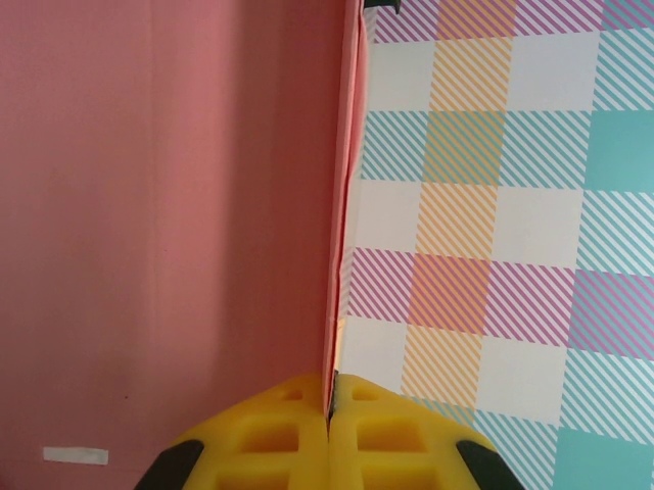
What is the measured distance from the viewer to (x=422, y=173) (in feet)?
1.609

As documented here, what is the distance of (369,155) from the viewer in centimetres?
51.0

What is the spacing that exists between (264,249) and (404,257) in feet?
1.367

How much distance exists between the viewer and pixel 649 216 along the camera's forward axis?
16.56 inches

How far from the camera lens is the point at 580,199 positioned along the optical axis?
1.442ft

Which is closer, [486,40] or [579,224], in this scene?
[579,224]

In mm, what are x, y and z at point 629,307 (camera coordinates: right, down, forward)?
(329, 66, 424)

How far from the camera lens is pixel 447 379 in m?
0.479

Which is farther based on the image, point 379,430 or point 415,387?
point 415,387

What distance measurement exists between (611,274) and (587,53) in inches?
9.63

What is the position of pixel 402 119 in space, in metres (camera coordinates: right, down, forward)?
(0.100, -0.158, 0.499)

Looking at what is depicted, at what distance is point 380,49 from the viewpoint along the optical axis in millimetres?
508

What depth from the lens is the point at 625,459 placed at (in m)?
0.425

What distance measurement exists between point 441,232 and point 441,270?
0.045m

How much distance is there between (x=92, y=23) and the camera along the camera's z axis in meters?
0.095

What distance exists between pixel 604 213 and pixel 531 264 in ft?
0.300

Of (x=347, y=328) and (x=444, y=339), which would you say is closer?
(x=444, y=339)

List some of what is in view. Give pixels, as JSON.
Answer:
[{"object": "upright pink panel", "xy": [174, 204]}]
